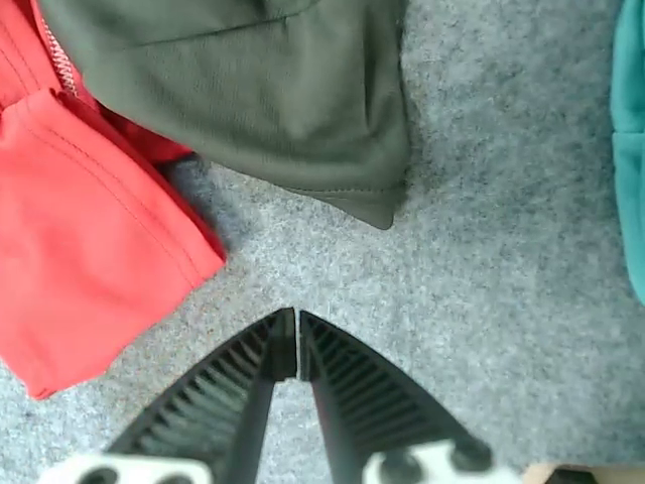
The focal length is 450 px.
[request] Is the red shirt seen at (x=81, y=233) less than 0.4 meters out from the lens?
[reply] Yes
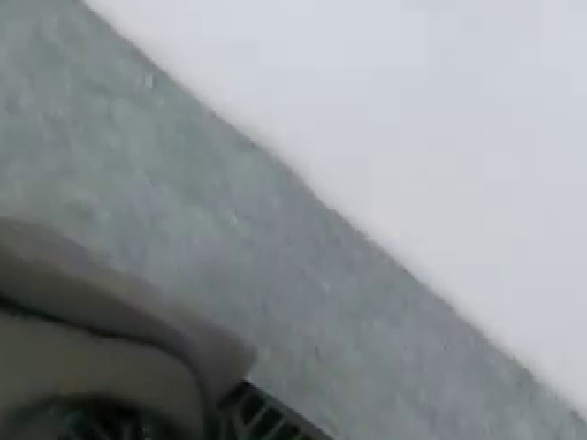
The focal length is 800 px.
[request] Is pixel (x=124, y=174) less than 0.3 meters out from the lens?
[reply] No
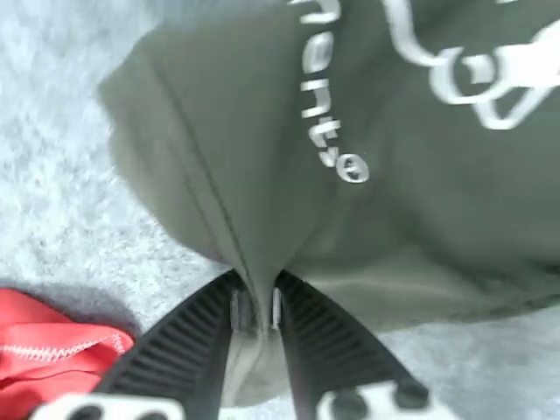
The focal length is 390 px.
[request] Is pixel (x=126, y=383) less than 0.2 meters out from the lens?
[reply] Yes
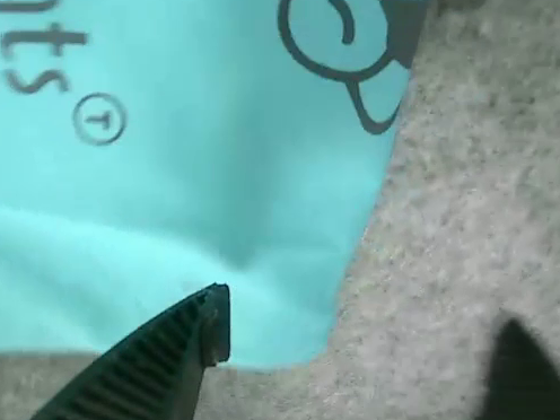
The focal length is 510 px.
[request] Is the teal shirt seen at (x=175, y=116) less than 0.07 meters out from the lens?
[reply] No
